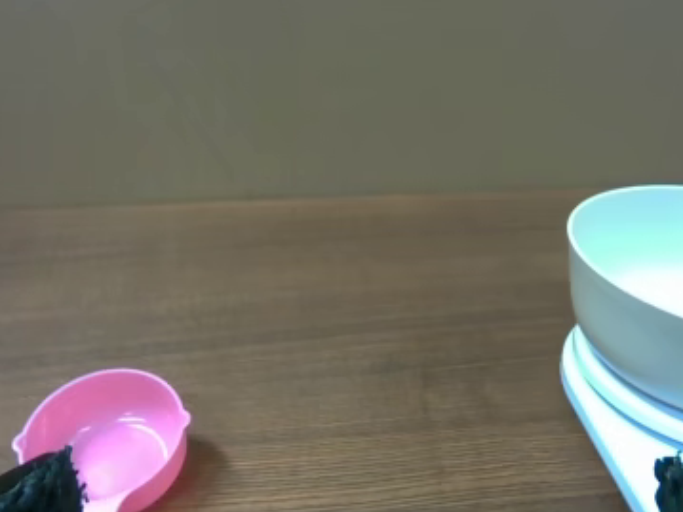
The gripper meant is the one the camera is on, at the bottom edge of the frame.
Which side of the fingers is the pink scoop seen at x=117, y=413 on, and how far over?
13.9 cm to the left
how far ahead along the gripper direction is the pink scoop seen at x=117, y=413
roughly 18.6 cm
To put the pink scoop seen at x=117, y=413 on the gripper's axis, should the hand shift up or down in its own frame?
down
